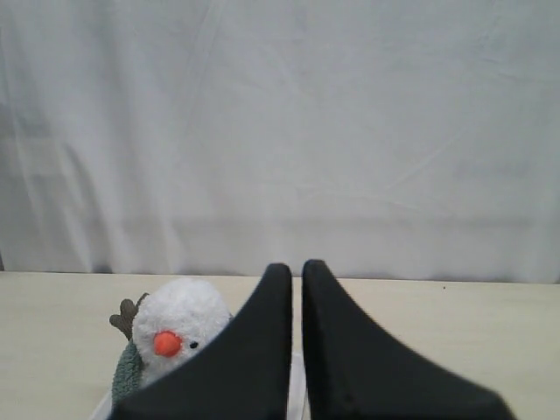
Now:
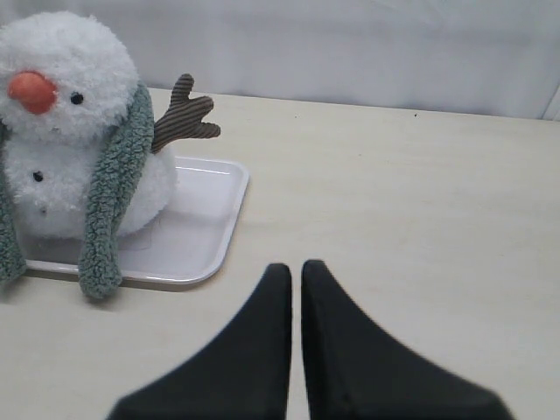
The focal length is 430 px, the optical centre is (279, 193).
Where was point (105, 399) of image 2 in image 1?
out of view
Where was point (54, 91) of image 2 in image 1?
[181, 343]
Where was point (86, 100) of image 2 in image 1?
[199, 345]
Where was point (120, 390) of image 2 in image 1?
out of view
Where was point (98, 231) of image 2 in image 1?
out of view
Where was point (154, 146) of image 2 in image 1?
hidden
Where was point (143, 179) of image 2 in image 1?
hidden
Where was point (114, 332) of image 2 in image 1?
out of view
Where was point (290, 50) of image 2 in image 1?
[331, 241]
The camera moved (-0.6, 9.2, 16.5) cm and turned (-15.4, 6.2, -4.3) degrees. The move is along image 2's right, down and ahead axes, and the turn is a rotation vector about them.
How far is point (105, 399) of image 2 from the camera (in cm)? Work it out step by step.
Match in image 1: out of view, so can't triangulate
Estimated depth: about 27.5 cm
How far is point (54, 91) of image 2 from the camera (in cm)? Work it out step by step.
Match in image 1: (181, 343)
Lens distortion: small
Without the rotation = (181, 343) rotated by (15.4, -6.2, 4.3) degrees = (130, 215)
Shift in y = 215 - 91 = 124 px
Pixels from centre = 215 - 193 = 22 px
Depth = (focal length * move down - pixels from centre * move ahead) / shift = (430 * 9.2 - 22 * 16.5) / 124 = (3956 - 363) / 124 = 3593 / 124 = 29.0 cm
